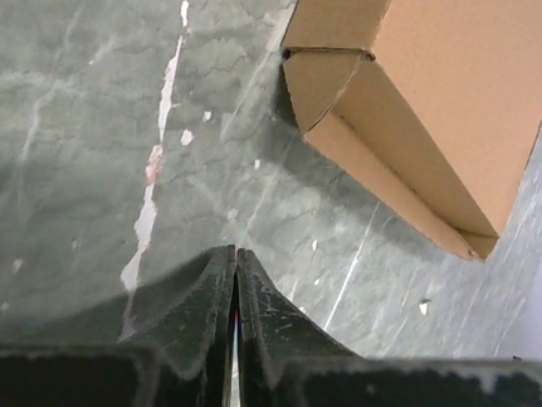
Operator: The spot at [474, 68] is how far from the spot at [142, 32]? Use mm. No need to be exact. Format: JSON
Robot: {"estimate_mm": 133}
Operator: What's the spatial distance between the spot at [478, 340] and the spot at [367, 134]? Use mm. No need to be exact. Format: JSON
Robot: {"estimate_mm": 339}
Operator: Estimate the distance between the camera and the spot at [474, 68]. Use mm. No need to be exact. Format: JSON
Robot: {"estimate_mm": 190}
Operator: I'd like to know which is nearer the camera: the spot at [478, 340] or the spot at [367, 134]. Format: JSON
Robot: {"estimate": "spot at [367, 134]"}
